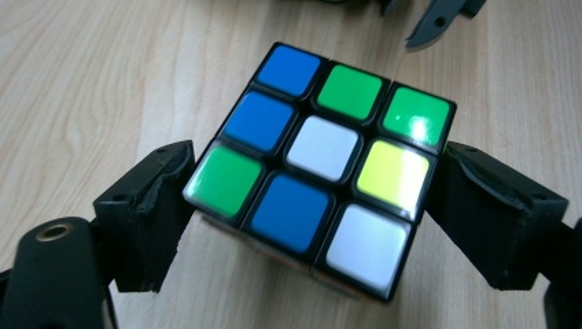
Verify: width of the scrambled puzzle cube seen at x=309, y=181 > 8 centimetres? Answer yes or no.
no
